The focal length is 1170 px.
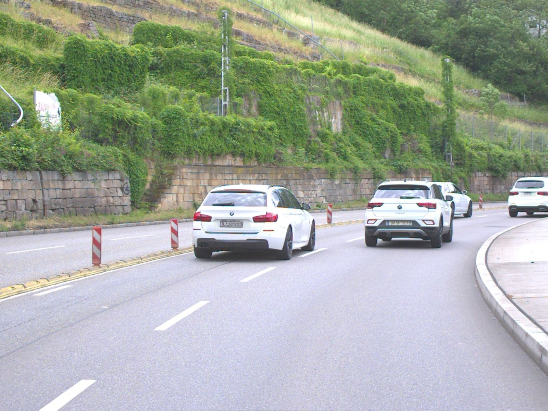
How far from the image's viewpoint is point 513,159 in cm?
7779

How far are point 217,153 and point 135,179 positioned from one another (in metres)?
8.08

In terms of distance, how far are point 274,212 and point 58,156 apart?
48.6 ft

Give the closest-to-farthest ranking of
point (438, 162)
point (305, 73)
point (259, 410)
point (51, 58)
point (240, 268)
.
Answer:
point (259, 410)
point (240, 268)
point (51, 58)
point (305, 73)
point (438, 162)

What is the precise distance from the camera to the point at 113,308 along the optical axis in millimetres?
14188

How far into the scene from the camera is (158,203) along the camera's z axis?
4243 centimetres

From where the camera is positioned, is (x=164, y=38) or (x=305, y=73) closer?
(x=164, y=38)

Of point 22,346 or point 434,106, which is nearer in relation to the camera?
point 22,346

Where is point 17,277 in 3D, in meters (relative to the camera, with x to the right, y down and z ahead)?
(-3.96, 1.11, 18.13)

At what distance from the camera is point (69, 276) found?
17.6 meters

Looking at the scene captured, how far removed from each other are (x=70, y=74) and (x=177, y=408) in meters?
38.1

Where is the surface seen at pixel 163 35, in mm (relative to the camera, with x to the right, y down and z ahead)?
(-5229, -8023, 55573)

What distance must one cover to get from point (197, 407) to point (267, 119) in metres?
44.4

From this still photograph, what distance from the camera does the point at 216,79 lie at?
54.9m

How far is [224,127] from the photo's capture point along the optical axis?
158ft

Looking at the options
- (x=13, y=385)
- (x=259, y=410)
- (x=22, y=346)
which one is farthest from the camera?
(x=22, y=346)

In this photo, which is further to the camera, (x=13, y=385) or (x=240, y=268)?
(x=240, y=268)

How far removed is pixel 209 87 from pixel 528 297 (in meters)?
41.5

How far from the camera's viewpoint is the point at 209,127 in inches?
1845

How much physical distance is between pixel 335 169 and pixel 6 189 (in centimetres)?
2859

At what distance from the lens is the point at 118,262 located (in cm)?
2203

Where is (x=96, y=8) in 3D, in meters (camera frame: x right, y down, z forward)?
(-8.64, -9.52, 56.90)

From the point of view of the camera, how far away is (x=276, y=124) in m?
53.2
